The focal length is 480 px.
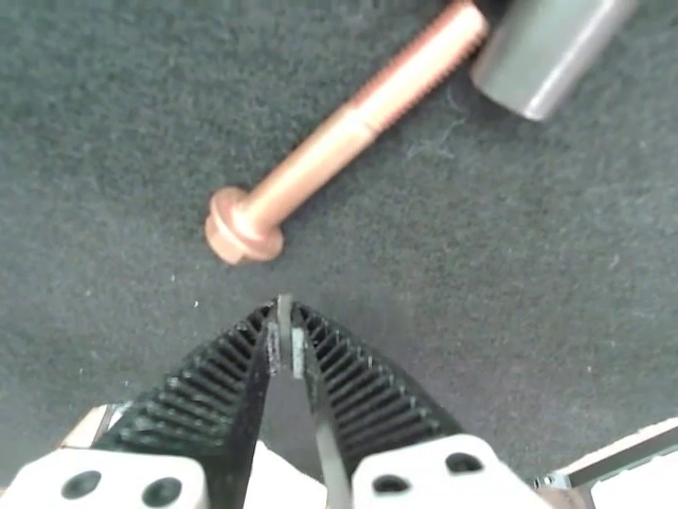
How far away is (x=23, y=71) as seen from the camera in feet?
0.367

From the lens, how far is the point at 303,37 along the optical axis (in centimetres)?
9.9

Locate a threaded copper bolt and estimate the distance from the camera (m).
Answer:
(349, 116), 0.101 m

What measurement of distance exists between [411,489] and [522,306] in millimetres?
80

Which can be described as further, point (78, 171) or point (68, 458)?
point (78, 171)

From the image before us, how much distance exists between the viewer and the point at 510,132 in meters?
0.105

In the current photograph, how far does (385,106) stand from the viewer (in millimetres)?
99

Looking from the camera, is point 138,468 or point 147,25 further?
point 147,25

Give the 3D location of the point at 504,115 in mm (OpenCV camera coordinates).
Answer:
(38, -28, 103)

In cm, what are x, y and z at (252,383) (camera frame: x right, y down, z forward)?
(-1.6, 2.9, 10.3)

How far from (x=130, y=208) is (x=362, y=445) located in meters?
0.090

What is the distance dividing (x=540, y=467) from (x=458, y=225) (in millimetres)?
119

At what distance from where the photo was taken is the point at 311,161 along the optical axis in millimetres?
108

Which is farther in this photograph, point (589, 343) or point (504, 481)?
point (589, 343)

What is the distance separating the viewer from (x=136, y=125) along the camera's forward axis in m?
0.117

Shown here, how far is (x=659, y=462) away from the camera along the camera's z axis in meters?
0.172

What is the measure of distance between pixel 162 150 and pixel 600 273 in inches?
4.57

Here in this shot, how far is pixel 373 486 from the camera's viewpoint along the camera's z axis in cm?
7.2
